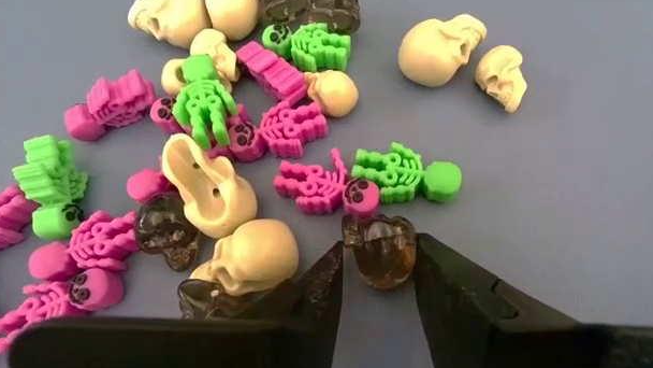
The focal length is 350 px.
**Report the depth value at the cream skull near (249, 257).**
The cream skull near (249, 257) sits about 96 mm away.

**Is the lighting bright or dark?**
Fairly bright and even

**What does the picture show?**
A black gripper is at a brown skull among assorted toy skeletons and skulls on a gray surface.

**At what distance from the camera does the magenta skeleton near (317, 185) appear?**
Roughly 111 mm.

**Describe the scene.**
Small pink and green skeleton figures are scattered on a plain gray surface along with cream and translucent brown skulls. Most of them are piled toward the left side. Black gripper fingers reach in from the bottom, with a brown skull between their tips.

